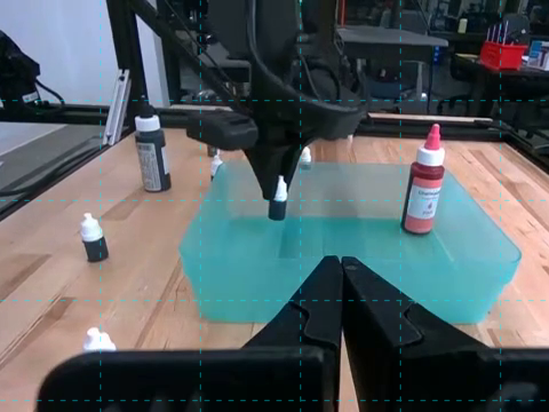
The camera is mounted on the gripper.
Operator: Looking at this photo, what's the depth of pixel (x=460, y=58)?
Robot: Close to 8.3 ft.
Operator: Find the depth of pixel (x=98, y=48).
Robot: Around 10.3 ft.
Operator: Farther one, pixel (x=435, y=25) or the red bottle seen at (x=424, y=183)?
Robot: Pixel (x=435, y=25) is farther.
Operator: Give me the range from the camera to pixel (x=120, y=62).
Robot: About 2.3 ft from the camera.
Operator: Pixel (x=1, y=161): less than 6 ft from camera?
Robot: No
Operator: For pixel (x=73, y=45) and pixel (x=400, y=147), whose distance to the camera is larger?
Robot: The more distant is pixel (x=73, y=45).
